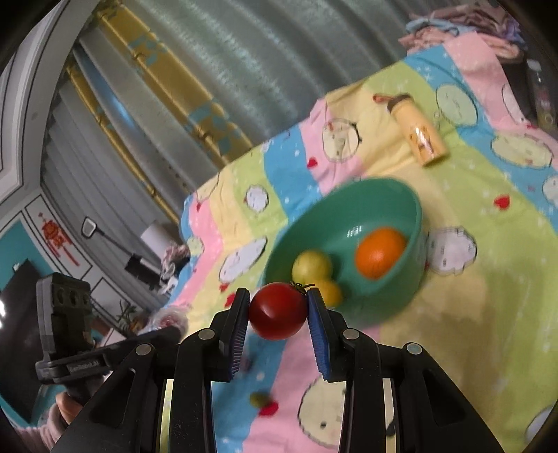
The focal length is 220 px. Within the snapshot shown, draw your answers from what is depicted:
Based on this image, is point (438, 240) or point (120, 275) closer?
point (438, 240)

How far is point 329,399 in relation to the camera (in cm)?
15.8

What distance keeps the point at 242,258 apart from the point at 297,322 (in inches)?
17.80

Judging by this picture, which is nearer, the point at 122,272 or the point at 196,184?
the point at 196,184

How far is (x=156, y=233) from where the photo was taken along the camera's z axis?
1200mm

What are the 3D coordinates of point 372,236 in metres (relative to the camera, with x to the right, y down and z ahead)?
(0.107, -0.002, 0.225)

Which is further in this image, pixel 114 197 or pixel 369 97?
pixel 114 197

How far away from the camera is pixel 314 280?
26.8cm

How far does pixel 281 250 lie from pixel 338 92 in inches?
14.58

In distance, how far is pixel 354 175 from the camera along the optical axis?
44.9cm

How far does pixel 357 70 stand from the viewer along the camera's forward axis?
0.642m

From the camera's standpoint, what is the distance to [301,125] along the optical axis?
0.488 m

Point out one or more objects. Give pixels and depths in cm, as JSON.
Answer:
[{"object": "small green fruit", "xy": [259, 399], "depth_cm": 19.2}, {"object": "red tomato", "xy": [278, 311], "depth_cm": 10.9}]

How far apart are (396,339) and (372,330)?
1.17 inches

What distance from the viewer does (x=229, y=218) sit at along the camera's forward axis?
0.659m

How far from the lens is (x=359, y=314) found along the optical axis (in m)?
0.166

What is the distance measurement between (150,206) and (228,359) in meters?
1.526

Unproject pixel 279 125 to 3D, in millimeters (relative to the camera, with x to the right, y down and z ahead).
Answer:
(12, -495, 849)
